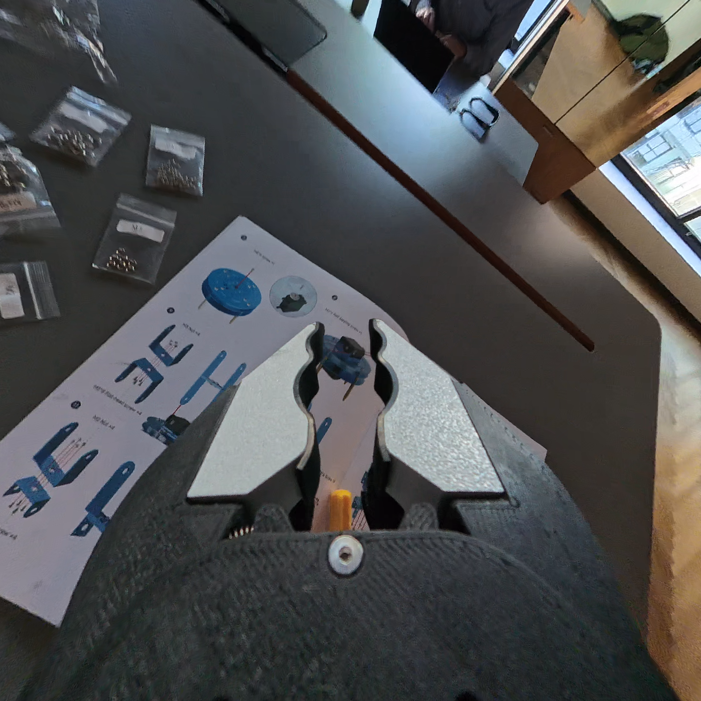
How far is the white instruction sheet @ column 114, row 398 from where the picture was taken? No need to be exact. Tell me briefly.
8 in.
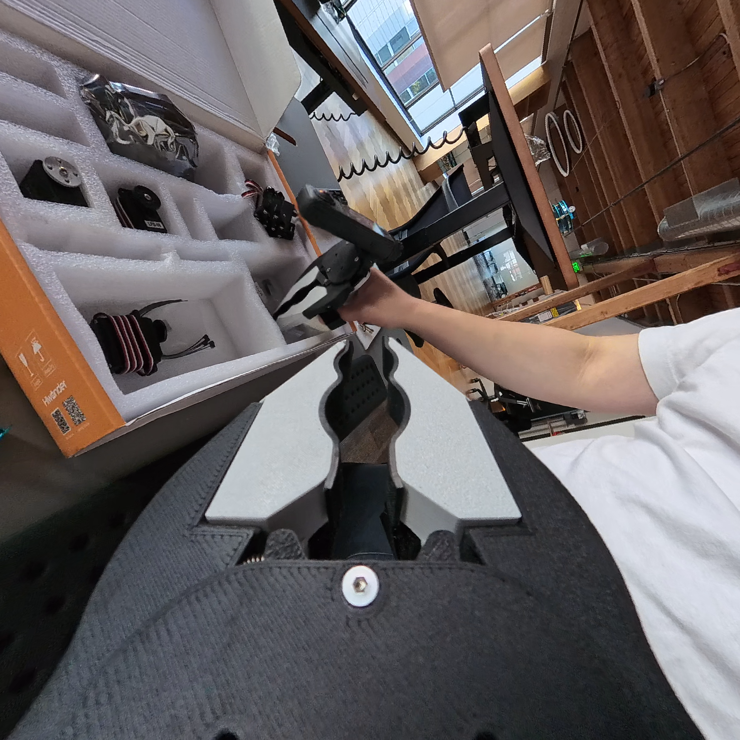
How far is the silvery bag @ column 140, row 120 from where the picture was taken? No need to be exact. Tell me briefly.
11 in.
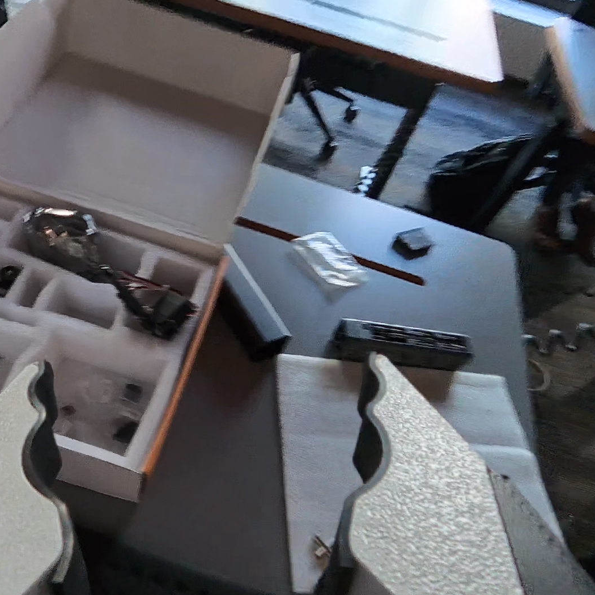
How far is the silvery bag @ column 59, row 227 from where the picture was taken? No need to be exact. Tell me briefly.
20 in.
